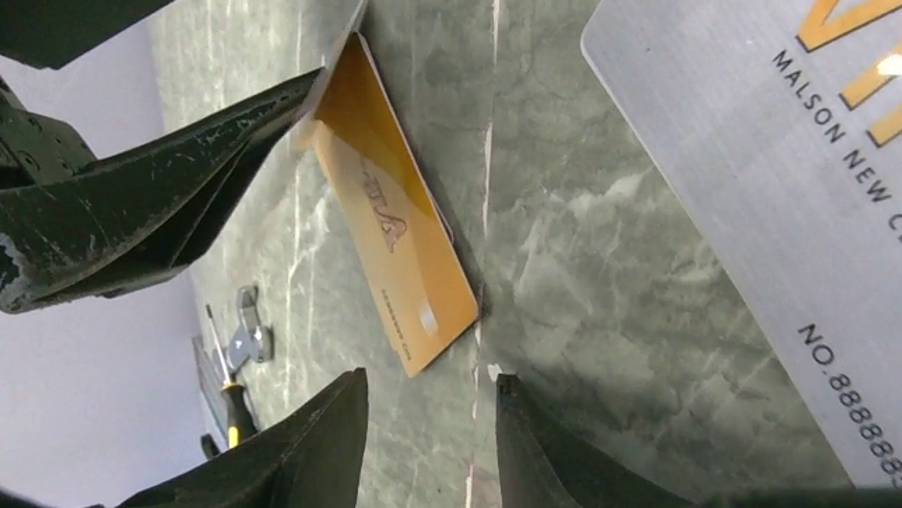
How far away along the pointing direction is the orange-gold rectangular plastic card at pixel (399, 248) from the gripper fingertips? For the fingertips to be even with the orange-gold rectangular plastic card at pixel (399, 248), the arm must advance 0.05 meters.
If I'm looking through this camera, how far away is the silvery-white rectangular plastic card at pixel (828, 213)? The estimated depth of the silvery-white rectangular plastic card at pixel (828, 213) from the camera is 0.07 meters.
Tell me which way, left or right, the TCP should go for the silvery-white rectangular plastic card at pixel (828, 213). Relative to my fingers, the silvery-white rectangular plastic card at pixel (828, 213) is on my right.
Lateral offset, tool tip to the orange-gold rectangular plastic card at pixel (399, 248)? Lining my fingers up with the orange-gold rectangular plastic card at pixel (399, 248) takes a sideways move of 0.01 meters to the left.
